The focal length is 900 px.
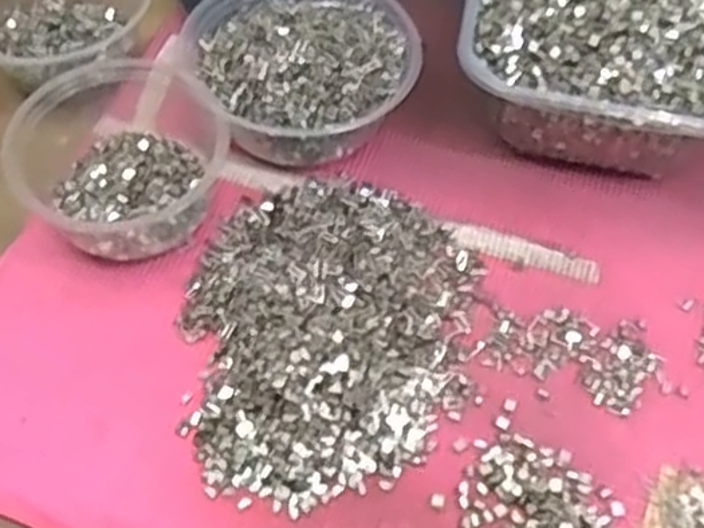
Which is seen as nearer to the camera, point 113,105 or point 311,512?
point 311,512

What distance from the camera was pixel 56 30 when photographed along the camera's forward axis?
56.7 centimetres

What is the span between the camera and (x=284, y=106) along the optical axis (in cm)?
49.2

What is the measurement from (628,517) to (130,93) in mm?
378

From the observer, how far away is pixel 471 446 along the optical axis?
44.2cm

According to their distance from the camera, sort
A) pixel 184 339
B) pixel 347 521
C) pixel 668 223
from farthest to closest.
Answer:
pixel 668 223, pixel 184 339, pixel 347 521

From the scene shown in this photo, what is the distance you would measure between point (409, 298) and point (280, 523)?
13.6 cm

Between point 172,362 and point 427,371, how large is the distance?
0.429 feet

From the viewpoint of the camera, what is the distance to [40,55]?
0.547 meters

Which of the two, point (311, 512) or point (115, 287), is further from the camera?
point (115, 287)

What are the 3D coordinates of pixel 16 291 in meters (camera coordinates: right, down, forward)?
(-0.181, 0.015, 0.487)

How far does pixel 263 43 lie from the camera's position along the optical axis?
20.15 inches

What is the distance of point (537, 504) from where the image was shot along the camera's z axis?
0.424m

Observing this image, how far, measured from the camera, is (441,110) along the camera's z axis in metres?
0.553

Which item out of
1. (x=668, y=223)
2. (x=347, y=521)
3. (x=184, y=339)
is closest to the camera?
(x=347, y=521)

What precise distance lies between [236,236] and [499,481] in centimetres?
19.5

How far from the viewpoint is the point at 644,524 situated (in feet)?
1.395

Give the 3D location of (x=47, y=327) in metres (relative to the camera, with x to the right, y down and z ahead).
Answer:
(-0.160, 0.033, 0.475)

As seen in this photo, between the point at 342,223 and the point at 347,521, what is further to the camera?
the point at 342,223

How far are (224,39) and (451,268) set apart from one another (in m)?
0.188

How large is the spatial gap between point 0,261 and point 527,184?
0.305 m

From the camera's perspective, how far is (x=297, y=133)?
1.609ft

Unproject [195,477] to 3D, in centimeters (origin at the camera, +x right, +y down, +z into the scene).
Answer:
(-7.5, 10.2, 43.3)
